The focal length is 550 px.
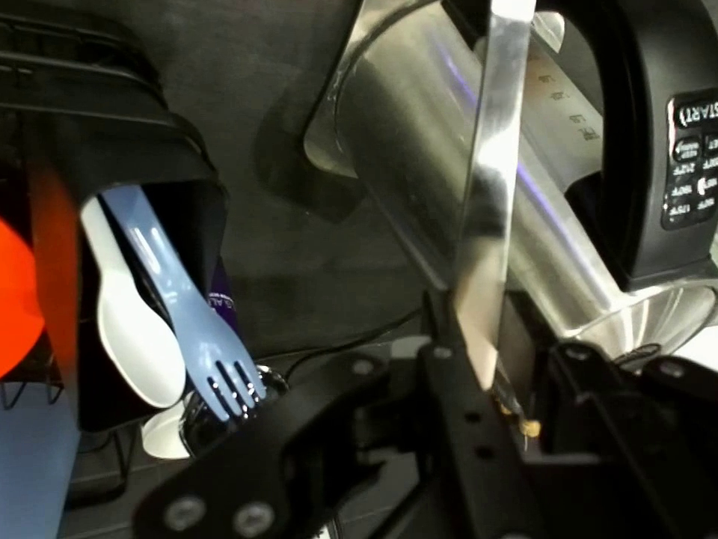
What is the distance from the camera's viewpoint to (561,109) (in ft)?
0.827

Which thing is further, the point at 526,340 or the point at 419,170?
the point at 419,170

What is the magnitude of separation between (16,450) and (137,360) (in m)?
0.239

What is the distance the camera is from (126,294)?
9.65 inches

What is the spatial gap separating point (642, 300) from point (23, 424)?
0.434 meters

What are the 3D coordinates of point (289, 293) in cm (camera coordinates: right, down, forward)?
(-6.9, 2.3, 54.5)

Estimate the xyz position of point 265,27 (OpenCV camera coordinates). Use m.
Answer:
(-0.055, -0.145, 0.330)

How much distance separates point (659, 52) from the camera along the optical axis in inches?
7.31

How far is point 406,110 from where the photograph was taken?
0.314 metres

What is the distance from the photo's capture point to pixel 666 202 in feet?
0.646

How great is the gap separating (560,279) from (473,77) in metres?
0.124

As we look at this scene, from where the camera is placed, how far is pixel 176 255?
0.839 feet

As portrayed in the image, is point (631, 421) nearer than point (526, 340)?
Yes

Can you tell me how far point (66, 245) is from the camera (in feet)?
0.682

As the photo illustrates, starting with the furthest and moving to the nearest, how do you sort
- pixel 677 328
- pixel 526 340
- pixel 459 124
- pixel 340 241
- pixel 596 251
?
pixel 340 241 → pixel 459 124 → pixel 677 328 → pixel 596 251 → pixel 526 340

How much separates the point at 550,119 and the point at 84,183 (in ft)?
0.647

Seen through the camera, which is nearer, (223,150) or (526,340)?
(526,340)

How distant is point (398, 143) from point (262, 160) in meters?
0.132

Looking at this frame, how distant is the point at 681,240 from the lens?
0.679 ft

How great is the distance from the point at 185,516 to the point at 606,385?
0.273 ft

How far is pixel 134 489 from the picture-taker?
1.620 ft

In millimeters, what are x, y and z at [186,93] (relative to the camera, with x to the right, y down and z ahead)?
(-107, -109, 346)

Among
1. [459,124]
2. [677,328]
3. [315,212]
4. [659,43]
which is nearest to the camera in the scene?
[659,43]
